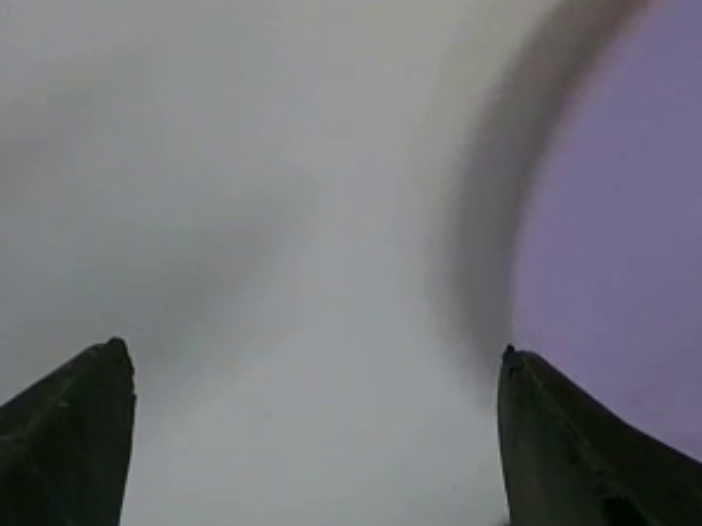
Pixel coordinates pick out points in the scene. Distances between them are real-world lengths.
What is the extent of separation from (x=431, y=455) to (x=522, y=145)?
110 millimetres

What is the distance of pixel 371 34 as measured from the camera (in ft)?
0.694

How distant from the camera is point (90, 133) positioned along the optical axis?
0.695 feet

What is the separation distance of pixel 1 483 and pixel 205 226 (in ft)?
0.469

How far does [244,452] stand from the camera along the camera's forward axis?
0.279 metres

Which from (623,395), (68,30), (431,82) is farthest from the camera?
(623,395)

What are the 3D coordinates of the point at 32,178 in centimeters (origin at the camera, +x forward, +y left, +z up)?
(21.5, 7.3, 1.9)

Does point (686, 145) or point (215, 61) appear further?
point (686, 145)

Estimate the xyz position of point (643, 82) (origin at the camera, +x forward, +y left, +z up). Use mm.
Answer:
(215, -67, 41)

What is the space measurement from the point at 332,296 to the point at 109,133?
7.4 cm

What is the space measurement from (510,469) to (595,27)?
0.126 meters

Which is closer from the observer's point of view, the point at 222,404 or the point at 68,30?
the point at 68,30

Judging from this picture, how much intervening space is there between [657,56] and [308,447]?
15.0 cm

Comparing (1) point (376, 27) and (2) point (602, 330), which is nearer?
(1) point (376, 27)

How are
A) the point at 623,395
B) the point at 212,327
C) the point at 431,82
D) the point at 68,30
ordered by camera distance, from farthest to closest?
the point at 623,395 → the point at 212,327 → the point at 431,82 → the point at 68,30

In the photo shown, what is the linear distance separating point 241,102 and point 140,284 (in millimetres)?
56

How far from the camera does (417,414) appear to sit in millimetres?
284

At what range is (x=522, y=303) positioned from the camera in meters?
0.246

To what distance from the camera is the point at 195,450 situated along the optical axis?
0.902 ft

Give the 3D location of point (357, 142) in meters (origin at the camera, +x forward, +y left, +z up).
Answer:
(0.226, -0.002, 0.029)

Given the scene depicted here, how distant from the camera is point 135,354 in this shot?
250mm

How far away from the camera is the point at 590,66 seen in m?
0.228

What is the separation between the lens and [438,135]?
0.230 metres
